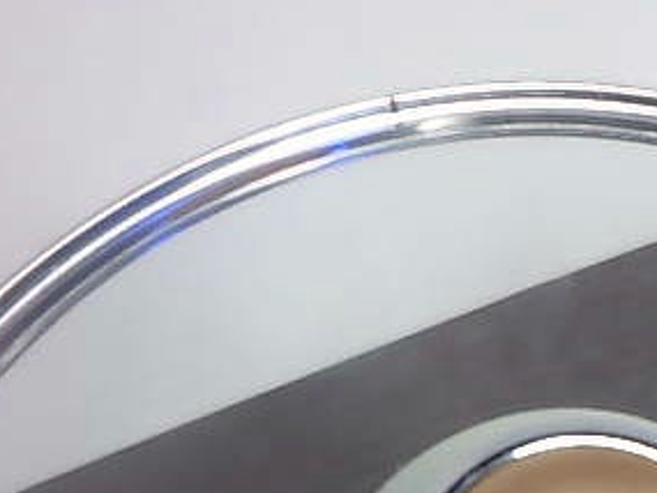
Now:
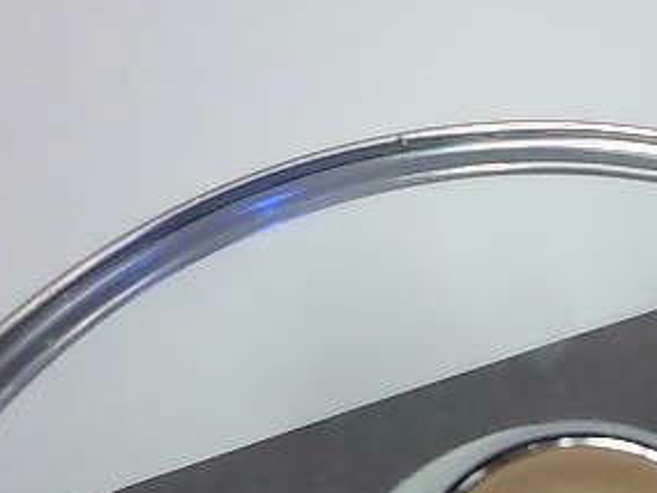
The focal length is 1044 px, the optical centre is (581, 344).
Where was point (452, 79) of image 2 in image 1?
[115, 123]
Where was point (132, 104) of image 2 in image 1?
out of view
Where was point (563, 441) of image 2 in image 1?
moved
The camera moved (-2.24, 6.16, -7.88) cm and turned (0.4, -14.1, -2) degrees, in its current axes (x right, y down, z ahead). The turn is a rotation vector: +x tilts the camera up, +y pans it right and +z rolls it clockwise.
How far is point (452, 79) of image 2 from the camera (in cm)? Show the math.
Match in image 1: (115, 123)
Lens distortion: small
With the camera's turn undone = (115, 123) rotated by (-0.4, 14.1, 2) degrees = (405, 136)
Disparity in y = 136 - 79 = 57 px
Pixels from centre = 136 - 344 = -208 px
Depth = (focal length * move down - pixels from centre * move ahead) / disparity = (1044 * 6.16 - (-208) * (-7.88)) / 57 = (6431.04 - 1639.04) / 57 = 4792 / 57 = 84.1 cm
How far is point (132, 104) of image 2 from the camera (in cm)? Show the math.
Match in image 1: out of view, so can't triangulate
Depth ~ 77.4 cm
